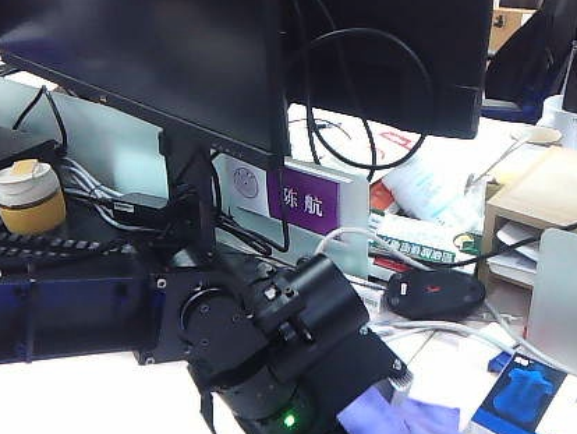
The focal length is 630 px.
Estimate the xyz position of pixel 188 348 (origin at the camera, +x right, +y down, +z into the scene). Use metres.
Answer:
(-0.060, 0.079, 0.383)

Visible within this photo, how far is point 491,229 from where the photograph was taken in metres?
0.729

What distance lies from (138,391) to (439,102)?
0.461 meters

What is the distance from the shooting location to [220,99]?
54.8cm

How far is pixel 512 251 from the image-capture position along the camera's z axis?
2.344 feet

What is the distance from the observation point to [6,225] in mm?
884

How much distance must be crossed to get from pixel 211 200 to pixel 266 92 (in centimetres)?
30.0

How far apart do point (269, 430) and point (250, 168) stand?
0.423 meters

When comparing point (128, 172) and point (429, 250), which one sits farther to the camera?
point (128, 172)

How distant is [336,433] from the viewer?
478 millimetres

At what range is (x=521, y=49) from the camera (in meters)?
2.109

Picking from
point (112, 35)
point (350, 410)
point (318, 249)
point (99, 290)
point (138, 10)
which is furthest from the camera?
point (318, 249)

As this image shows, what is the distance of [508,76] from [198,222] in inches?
65.50

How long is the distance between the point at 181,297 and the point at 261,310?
6.1 cm

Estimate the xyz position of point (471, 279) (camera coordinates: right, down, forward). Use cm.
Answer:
(21.1, 7.2, 72.3)

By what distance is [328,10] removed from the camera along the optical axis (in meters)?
0.747

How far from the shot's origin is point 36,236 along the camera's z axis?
0.875 meters

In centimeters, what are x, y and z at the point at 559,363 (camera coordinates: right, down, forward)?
(27.4, 14.8, 63.5)

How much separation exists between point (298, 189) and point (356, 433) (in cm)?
35.0

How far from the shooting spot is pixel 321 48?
77.8cm

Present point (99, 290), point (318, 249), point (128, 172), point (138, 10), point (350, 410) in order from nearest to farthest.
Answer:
point (99, 290) < point (350, 410) < point (138, 10) < point (318, 249) < point (128, 172)

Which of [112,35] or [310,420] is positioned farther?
[112,35]

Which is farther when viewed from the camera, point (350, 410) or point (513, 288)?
point (513, 288)
